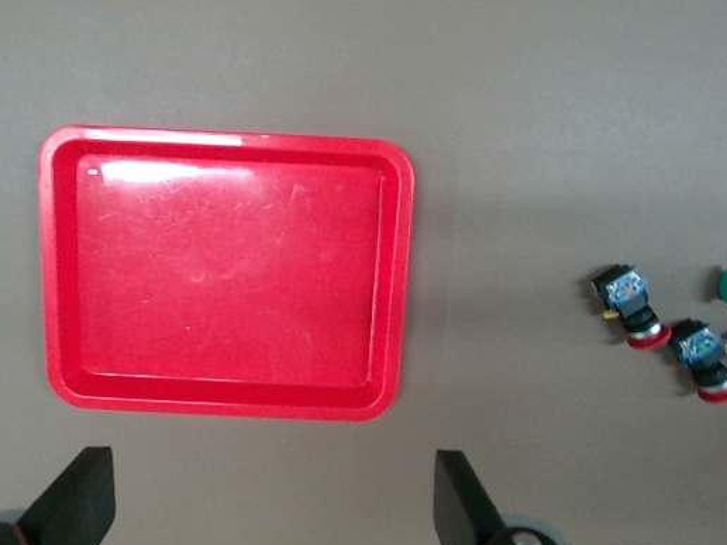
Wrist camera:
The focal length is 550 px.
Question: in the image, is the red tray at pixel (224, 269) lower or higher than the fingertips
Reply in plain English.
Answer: The red tray at pixel (224, 269) is higher in the image.

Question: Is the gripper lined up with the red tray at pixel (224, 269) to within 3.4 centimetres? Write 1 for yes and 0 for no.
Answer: 0

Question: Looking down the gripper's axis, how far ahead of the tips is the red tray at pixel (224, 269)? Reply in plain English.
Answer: Looking down the gripper's axis, the fingertips are behind the red tray at pixel (224, 269) by 36.6 centimetres.

